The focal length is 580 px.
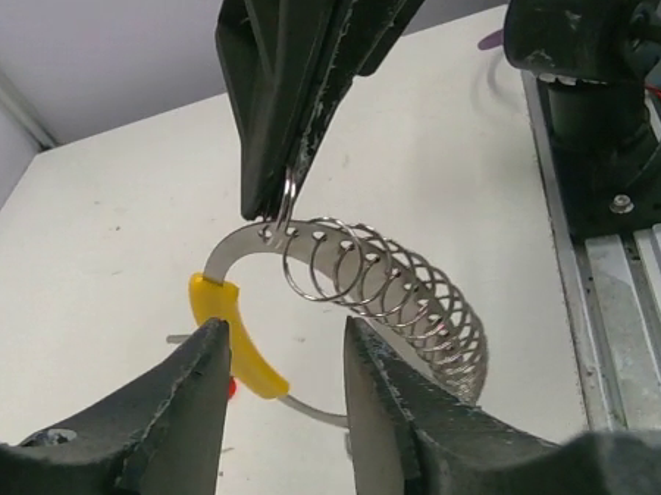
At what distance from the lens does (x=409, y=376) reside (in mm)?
104

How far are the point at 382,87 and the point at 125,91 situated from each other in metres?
0.427

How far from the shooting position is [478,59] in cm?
59.3

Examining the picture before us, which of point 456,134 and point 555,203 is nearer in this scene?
point 555,203

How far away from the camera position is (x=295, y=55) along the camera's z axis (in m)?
0.154

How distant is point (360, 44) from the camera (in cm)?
15.9

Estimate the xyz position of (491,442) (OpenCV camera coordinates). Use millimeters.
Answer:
(20, 24, 72)

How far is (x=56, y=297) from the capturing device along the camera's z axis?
597 mm

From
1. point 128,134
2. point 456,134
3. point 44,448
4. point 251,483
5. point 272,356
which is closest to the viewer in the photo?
point 44,448

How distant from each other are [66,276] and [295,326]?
0.311 m

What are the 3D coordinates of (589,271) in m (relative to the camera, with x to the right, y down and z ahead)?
(0.174, 0.016, 0.399)

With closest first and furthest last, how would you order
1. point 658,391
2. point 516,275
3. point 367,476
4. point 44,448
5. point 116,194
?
point 44,448 < point 367,476 < point 658,391 < point 516,275 < point 116,194

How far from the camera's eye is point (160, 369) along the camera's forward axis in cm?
10.4

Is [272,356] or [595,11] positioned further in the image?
[272,356]

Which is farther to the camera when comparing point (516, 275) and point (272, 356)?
point (272, 356)

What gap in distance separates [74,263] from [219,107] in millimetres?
268

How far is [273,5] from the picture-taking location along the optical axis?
177mm

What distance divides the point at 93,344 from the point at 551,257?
0.403 meters

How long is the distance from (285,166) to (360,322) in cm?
5.0

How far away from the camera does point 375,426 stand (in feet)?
0.317

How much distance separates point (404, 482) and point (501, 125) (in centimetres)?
48.7

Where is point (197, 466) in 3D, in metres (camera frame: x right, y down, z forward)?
(-0.023, 0.039, 0.099)

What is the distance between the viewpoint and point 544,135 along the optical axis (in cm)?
48.9
